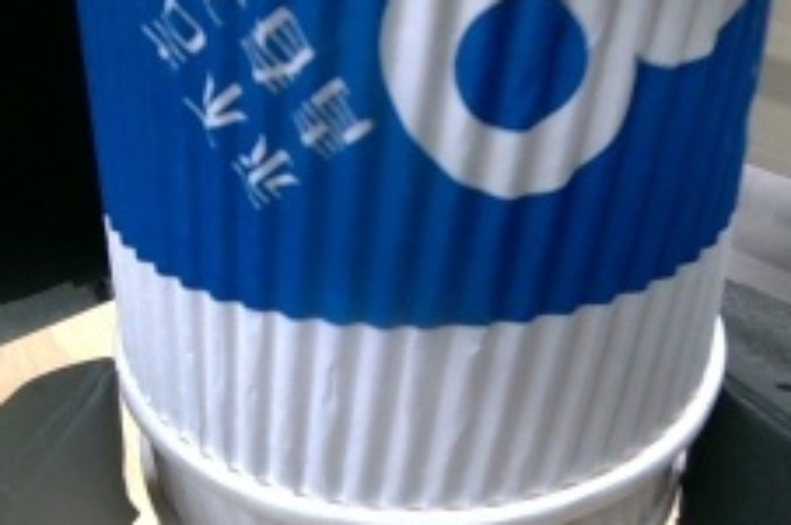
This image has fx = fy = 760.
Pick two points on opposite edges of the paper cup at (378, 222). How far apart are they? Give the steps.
Actual size ≈ 5.0 cm
Opposite edges: (110, 222), (726, 222)
Size in the image = 726 - 110 = 616 px
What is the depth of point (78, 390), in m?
0.09
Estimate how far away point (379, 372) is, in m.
0.06
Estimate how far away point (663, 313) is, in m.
0.06
